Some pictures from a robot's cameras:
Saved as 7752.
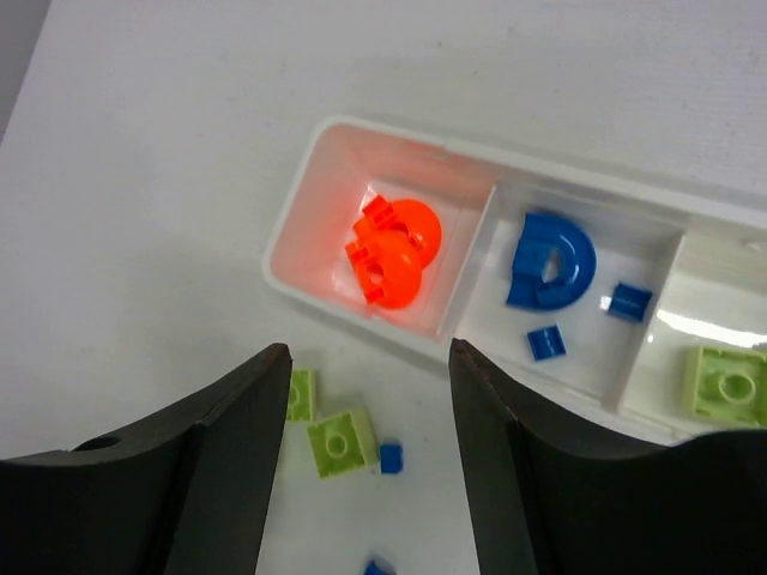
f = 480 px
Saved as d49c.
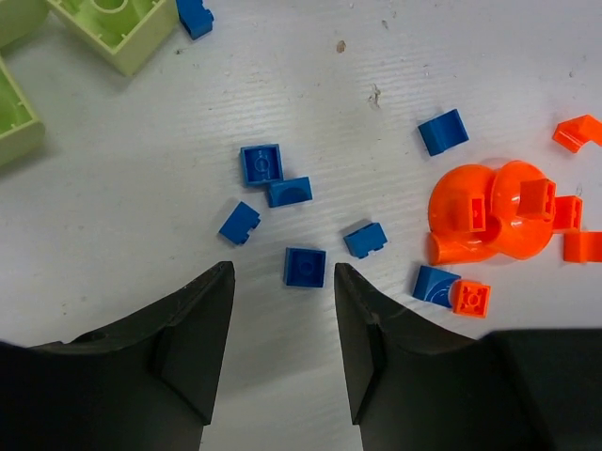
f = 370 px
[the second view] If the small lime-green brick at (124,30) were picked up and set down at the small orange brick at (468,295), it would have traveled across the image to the right.
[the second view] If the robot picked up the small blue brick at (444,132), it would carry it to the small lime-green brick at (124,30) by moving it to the left in the frame.
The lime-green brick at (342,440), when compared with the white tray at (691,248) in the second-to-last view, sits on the left.
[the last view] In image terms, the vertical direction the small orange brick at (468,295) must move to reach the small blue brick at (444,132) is up.
